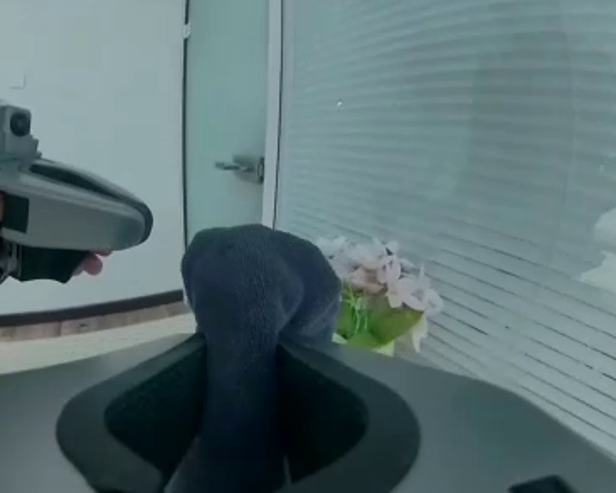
From where this photo was taken, how far away is pixel column 460, row 84?
0.291 m
Which one is closer to the lens, pixel column 350, row 381 or pixel column 317, row 133, in this image?
pixel column 350, row 381
Give me the depth of pixel column 399, row 216.
0.410 m
Check whether the distance from the camera to pixel column 86, row 145 exceeds 0.45 m. Answer yes or no.
yes
How much distance separates the camera from pixel column 387, row 5?
0.314 m
What's the camera's distance to pixel column 265, row 128?
0.618 m
